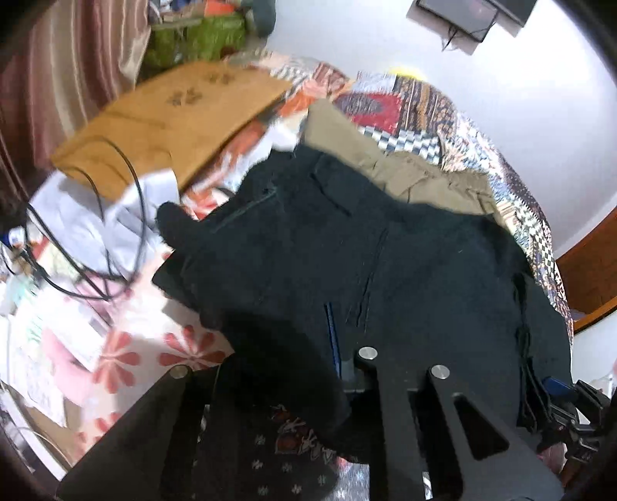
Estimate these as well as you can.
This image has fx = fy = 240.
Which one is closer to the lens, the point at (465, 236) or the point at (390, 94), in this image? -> The point at (465, 236) is closest.
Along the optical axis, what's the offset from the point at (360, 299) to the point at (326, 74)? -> Depth difference is 52.0 centimeters.
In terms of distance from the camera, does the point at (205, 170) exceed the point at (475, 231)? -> Yes.
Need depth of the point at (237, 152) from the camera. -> 37.2 centimeters or so.
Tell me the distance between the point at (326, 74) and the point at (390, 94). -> Around 33.9 centimeters, point to point.
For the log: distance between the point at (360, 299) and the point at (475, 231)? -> roughly 15.6 centimeters
